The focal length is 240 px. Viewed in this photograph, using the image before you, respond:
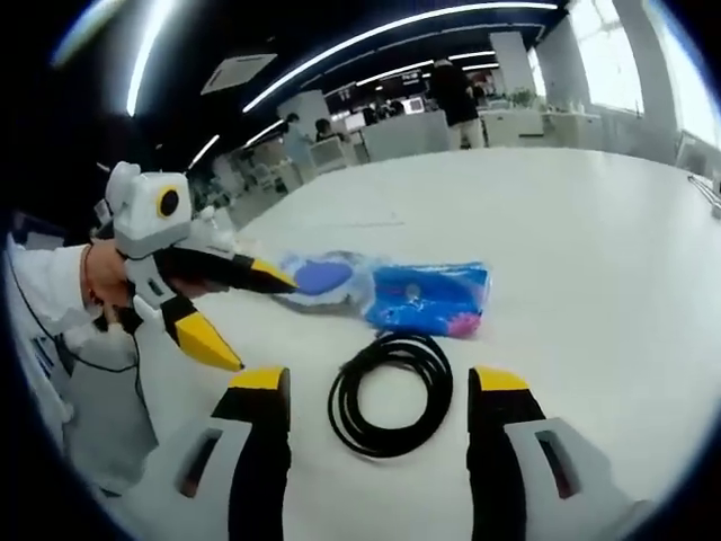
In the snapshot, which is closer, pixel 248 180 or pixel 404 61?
pixel 404 61

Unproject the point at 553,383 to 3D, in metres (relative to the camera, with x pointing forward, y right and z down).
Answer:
(0.139, 0.152, 0.103)

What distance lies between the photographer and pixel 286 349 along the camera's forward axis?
0.891ft

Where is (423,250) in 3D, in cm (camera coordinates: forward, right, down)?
(35.8, 7.4, -1.8)

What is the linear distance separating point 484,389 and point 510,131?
10.327 ft

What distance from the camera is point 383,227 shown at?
1.527 feet

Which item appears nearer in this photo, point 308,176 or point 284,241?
point 284,241

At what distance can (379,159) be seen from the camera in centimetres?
121.9

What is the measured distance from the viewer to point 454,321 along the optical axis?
0.224 m

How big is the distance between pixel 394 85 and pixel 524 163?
3038mm

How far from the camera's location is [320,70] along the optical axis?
3.899m

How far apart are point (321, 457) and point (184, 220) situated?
24.3cm

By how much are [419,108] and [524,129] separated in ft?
8.339

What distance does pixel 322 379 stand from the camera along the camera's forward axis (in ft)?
0.735

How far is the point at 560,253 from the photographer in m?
0.252

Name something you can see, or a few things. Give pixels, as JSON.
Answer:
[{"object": "cable", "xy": [391, 392]}]

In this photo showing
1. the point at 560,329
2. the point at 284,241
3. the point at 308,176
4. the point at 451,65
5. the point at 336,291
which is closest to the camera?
the point at 560,329

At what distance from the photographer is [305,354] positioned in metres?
0.258
